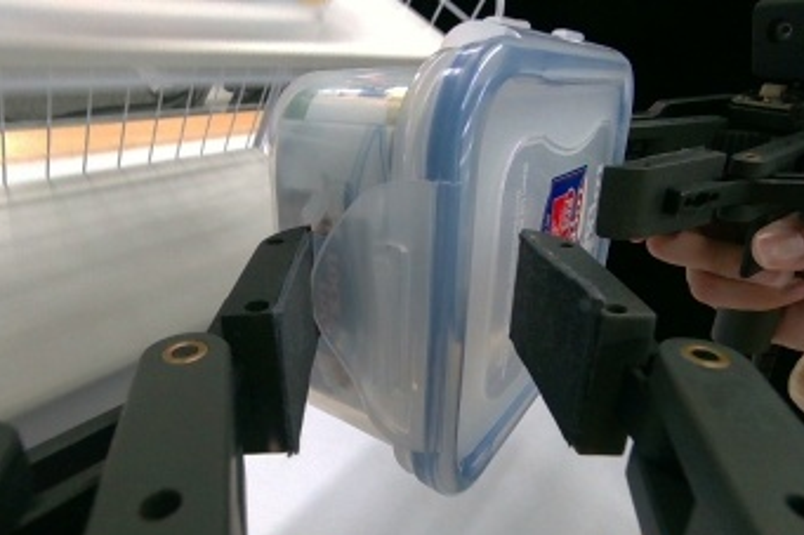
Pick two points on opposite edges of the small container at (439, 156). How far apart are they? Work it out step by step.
Real span ~ 9.5 cm
Edge pixels: (393, 443), (465, 34)
Apparent span = sqrt((465 - 393)**2 + (443 - 34)**2) = 415 px
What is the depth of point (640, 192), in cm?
15.4
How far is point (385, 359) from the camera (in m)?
0.119
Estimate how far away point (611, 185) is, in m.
0.156
